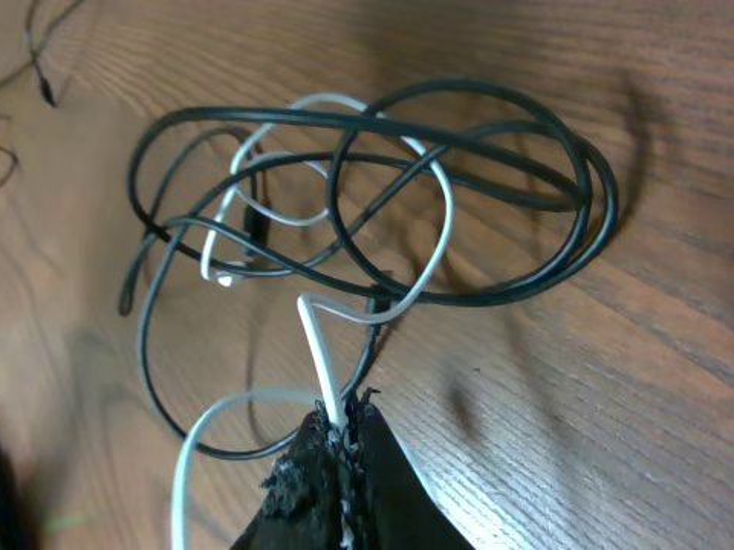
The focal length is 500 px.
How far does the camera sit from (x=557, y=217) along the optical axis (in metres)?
0.21

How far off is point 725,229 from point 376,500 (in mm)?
166

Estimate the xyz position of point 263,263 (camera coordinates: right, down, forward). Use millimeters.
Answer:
(-65, -7, 305)

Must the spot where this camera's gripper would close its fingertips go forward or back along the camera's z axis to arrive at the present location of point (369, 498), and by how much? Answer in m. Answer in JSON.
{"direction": "back", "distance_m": 0.028}

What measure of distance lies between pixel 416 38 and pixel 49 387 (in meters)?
0.45

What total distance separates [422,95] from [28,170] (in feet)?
1.99

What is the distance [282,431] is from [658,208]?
8.06 inches

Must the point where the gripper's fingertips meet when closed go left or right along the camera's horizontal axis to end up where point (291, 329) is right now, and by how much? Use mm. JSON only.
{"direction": "left", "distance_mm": 36}

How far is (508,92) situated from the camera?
0.23m

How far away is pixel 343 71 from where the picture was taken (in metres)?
0.30

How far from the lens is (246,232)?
319 millimetres

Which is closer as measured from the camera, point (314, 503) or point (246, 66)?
point (314, 503)

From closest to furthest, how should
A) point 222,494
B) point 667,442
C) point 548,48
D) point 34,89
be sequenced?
point 667,442 → point 548,48 → point 222,494 → point 34,89

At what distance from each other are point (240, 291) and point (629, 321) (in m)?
0.22

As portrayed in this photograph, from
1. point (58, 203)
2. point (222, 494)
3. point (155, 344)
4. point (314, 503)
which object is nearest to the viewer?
point (314, 503)

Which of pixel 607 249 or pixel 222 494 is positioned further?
pixel 222 494

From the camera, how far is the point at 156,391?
347 mm

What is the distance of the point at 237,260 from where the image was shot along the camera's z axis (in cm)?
32.0

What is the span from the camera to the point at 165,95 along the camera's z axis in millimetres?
433

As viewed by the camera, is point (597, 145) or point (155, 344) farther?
point (155, 344)

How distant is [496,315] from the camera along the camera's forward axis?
0.699 ft

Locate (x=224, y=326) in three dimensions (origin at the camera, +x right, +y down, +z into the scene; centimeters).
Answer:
(-9.3, 3.3, 31.6)

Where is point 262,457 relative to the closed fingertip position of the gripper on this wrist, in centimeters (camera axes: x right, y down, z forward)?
(-5.1, 6.8, 17.8)

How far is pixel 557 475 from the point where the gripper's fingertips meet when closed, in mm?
126

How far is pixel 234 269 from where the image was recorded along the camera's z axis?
303 mm

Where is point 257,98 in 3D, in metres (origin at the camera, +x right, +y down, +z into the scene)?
(-0.078, -0.126, 0.348)

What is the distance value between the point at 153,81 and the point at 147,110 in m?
0.03
